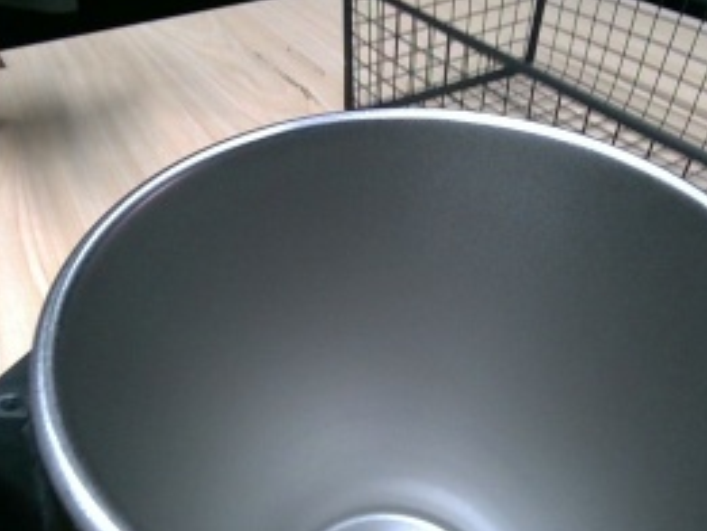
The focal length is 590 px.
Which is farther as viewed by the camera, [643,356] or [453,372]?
[453,372]

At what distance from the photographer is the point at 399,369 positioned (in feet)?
0.358

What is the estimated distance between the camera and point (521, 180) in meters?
0.088

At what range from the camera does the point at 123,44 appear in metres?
0.451

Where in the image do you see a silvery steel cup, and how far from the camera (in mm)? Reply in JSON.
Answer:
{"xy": [440, 358], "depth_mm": 107}

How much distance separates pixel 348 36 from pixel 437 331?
0.838ft

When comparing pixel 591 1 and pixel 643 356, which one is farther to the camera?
pixel 591 1

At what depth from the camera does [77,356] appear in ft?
0.206

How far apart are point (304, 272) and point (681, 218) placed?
0.055m

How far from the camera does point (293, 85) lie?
1.292 ft

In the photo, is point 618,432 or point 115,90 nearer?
point 618,432

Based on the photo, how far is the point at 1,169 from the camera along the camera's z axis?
0.316 metres

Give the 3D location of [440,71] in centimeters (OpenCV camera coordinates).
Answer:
(5.9, -13.3, 41.0)

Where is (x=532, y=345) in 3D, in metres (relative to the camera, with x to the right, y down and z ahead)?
(0.029, 0.013, 0.098)

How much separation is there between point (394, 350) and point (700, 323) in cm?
5.0

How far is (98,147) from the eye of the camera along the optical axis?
33.3 centimetres

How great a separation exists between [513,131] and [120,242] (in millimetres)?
56

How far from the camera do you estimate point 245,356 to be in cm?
9.6
